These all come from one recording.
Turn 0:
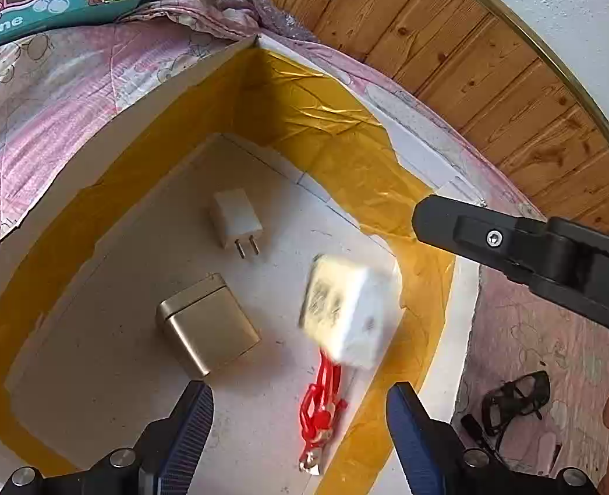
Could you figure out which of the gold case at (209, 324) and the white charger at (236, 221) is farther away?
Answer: The white charger.
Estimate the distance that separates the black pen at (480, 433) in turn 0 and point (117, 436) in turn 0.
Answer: Roughly 33.5 cm.
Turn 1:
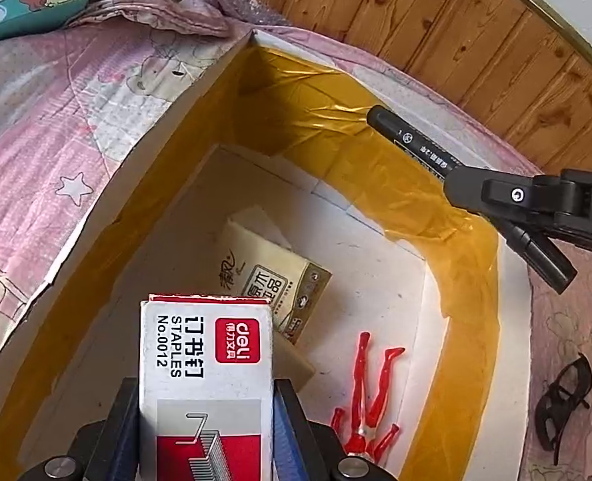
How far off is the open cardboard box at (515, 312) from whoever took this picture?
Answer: Roughly 22.3 cm.
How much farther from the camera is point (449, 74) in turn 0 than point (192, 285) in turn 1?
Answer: 19.0 cm.
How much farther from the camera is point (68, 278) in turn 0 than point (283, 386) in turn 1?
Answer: 8.6 cm.
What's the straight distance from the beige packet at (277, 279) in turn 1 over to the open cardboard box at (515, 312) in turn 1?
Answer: Roughly 15.2 cm.
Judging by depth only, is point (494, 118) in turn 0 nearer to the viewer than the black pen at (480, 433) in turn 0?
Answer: No.
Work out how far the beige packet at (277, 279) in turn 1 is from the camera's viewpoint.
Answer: Roughly 25.5 cm.
